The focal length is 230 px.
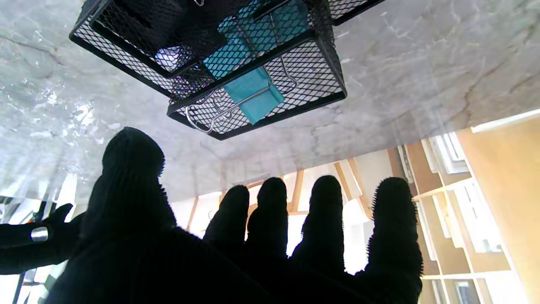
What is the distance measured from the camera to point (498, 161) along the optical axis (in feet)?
1.12

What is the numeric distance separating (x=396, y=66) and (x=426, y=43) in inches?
1.32

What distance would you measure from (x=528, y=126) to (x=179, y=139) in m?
0.55

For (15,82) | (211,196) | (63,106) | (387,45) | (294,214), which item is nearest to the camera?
(387,45)

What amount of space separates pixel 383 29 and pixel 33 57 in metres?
0.34

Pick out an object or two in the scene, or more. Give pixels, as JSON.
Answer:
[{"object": "teal binder clip", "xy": [252, 94]}]

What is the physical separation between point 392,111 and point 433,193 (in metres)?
0.16

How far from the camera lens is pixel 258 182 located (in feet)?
2.04

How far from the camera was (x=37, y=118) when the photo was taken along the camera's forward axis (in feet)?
1.05

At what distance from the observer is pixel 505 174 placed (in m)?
0.33

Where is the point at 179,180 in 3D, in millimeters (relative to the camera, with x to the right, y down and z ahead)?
(-220, 64, 600)

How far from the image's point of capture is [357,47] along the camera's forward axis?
225mm

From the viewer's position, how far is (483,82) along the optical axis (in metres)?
0.28

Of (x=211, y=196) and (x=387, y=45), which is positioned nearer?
(x=387, y=45)

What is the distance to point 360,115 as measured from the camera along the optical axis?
1.098 feet

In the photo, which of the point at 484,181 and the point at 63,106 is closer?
the point at 63,106

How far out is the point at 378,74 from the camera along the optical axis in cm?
25.9

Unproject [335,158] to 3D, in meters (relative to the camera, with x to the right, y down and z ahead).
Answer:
(0.150, 0.006, 0.483)
